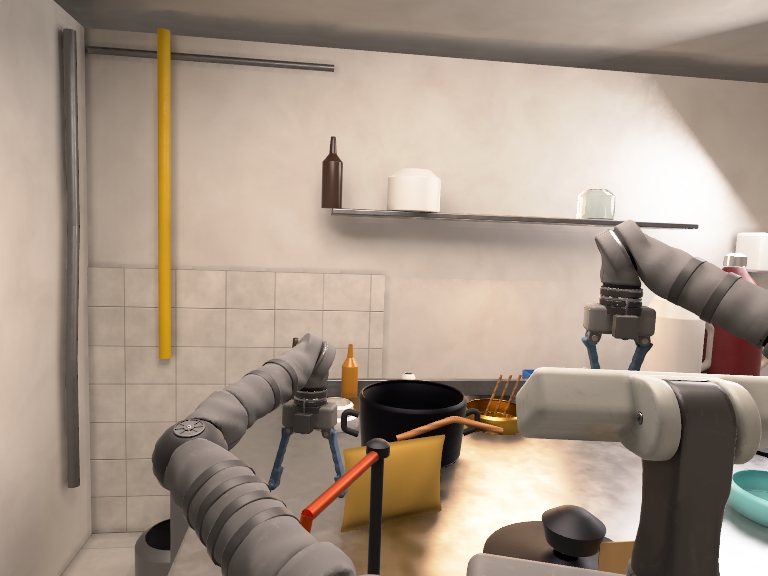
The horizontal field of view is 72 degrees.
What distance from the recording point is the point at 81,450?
264.6 cm

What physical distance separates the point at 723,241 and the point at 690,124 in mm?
702

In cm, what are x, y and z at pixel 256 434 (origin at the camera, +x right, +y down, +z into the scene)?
(-47.7, 54.8, 199.4)

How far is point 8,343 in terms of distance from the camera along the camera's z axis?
1.990m

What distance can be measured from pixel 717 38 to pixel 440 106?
1.409 metres

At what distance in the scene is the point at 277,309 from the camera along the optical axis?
2.798 metres

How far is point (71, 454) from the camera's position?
96.04 inches

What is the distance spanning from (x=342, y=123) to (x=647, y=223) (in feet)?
5.407

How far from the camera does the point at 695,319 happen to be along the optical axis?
2486 millimetres

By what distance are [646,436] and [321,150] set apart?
8.405 feet

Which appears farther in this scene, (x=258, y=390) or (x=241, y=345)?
(x=241, y=345)

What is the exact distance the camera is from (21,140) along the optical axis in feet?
6.709

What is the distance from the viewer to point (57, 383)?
2380 millimetres

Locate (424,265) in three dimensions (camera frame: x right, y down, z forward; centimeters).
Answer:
(21.9, -12.2, 288.9)

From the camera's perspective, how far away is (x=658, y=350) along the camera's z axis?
8.366 ft

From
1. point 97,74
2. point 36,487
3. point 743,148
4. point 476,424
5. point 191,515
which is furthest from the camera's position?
point 743,148

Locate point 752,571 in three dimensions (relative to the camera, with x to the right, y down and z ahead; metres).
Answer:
(0.868, 0.668, 1.256)

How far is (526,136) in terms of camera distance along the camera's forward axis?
2889mm

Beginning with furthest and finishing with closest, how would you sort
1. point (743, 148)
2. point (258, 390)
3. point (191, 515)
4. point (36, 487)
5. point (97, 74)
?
point (743, 148)
point (97, 74)
point (36, 487)
point (258, 390)
point (191, 515)

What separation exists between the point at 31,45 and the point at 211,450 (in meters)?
2.175

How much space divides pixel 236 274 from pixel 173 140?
0.733m

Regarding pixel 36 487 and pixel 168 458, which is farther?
pixel 36 487

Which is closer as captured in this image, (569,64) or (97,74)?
(97,74)
